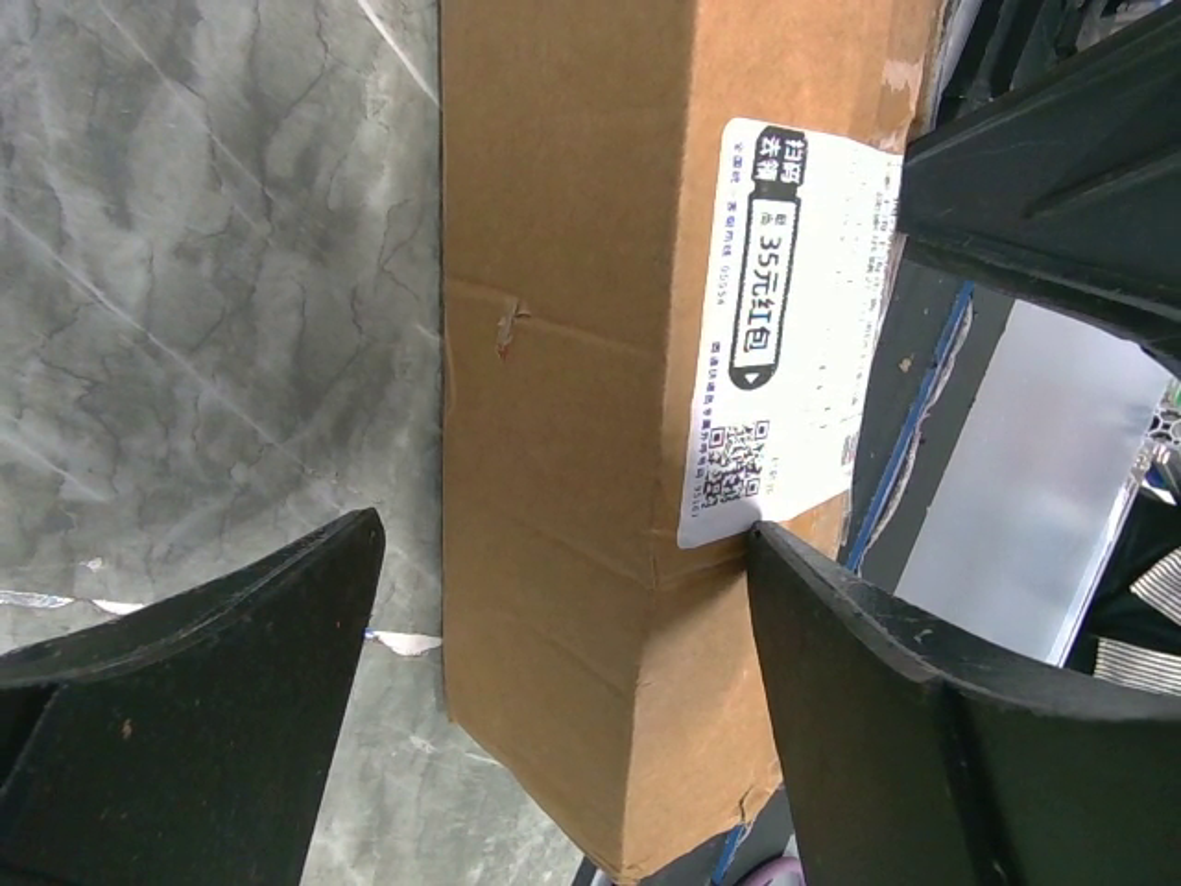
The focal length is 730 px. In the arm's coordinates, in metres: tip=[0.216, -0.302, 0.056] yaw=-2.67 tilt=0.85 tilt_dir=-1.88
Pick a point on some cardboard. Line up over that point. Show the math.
Cardboard: at (604, 678)
Going straight down, the gripper lands at: (559, 533)
Offset right in the image ~ -0.004 m
Offset up in the image ~ -0.023 m
Image right, in the arm's axes = (cos(yaw), sin(yaw)) = (cos(-2.67), sin(-2.67)) = (-0.891, -0.454)
Image up, in the arm's axes = (-sin(yaw), cos(yaw)) = (0.454, -0.891)
Move = offset right * image right + offset up * image up = -0.004 * (-0.891, -0.454) + (-0.023) * (0.454, -0.891) = (-0.007, 0.022) m
Goal = tip + move = (0.216, -0.302) + (-0.007, 0.022) = (0.209, -0.280) m
Distance to move = sqrt((-0.007)**2 + 0.022**2) = 0.023 m
Lined up before the move (within 0.02 m)? 0.023 >= 0.02, so no
